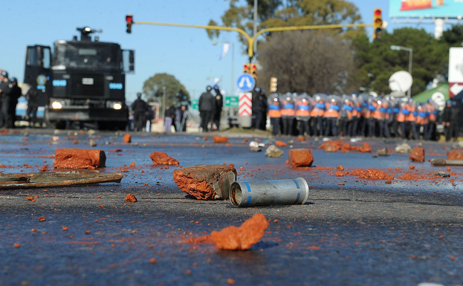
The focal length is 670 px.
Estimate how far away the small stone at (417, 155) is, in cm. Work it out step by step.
Edges: (409, 154), (424, 154)
Real size ≈ 27.8 cm
Size in pixels = 424 − 409 = 15 px
Distance from the camera = focal length × real size ÷ size in pixels = 670 × 27.8 ÷ 15 = 1241.7 cm
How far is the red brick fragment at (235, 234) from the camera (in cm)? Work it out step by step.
Edges: (215, 245), (268, 223)
Real size ≈ 30.8 cm
Size in pixels = √((268 − 215)² + (245 − 223)²) = 57 px
Distance from the camera = focal length × real size ÷ size in pixels = 670 × 30.8 ÷ 57 = 362.0 cm
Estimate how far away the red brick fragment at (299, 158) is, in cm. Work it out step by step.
Edges: (288, 158), (313, 158)
Real size ≈ 38.0 cm
Size in pixels = 313 − 288 = 25 px
Distance from the camera = focal length × real size ÷ size in pixels = 670 × 38.0 ÷ 25 = 1018.4 cm
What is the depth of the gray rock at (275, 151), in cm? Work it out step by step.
Edges: (264, 152), (283, 152)
Real size ≈ 33.5 cm
Size in pixels = 283 − 264 = 19 px
Distance from the camera = focal length × real size ÷ size in pixels = 670 × 33.5 ÷ 19 = 1181.3 cm
